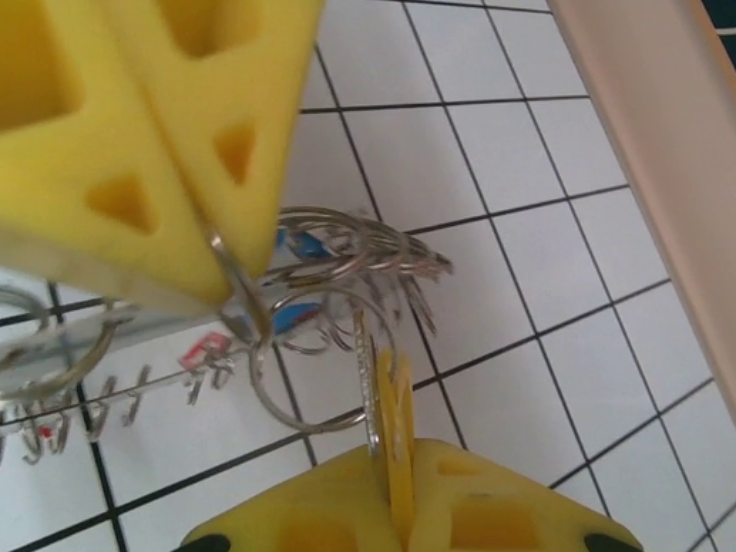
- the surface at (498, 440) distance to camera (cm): 37.8
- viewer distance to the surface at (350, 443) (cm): 32.6
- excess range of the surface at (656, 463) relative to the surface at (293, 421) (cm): 13.2
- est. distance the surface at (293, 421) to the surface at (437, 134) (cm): 24.9
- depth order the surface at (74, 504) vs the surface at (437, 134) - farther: surface at (437, 134)
